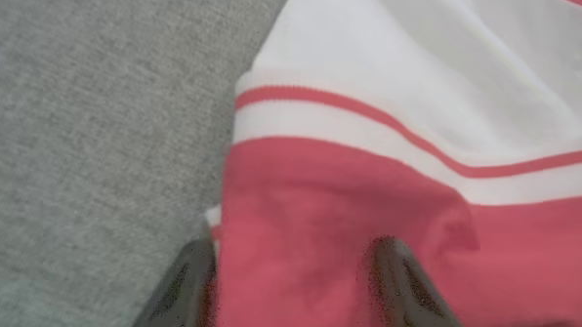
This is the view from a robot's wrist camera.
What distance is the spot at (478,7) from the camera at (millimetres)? Around 160 millimetres
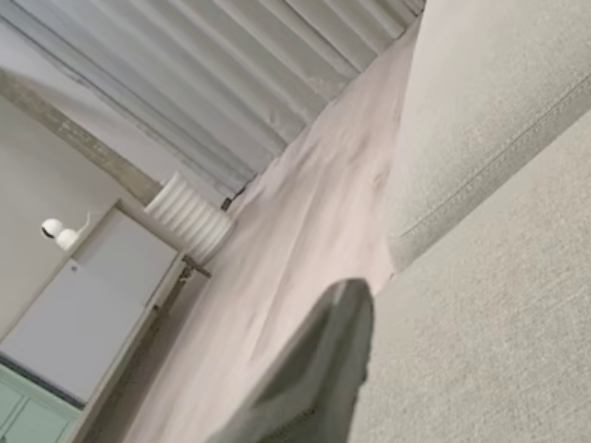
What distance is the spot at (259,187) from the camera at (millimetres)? Around 3956 millimetres
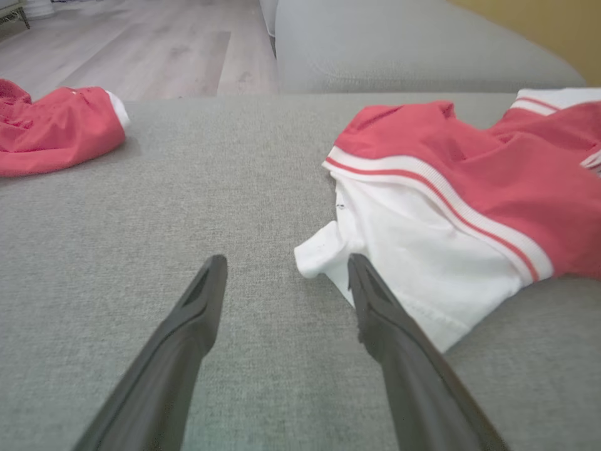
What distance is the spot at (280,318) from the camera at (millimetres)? Around 145 millimetres
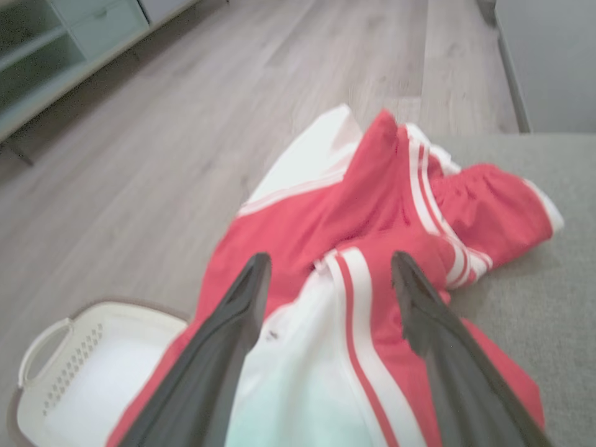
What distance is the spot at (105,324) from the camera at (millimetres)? Around 592 millimetres
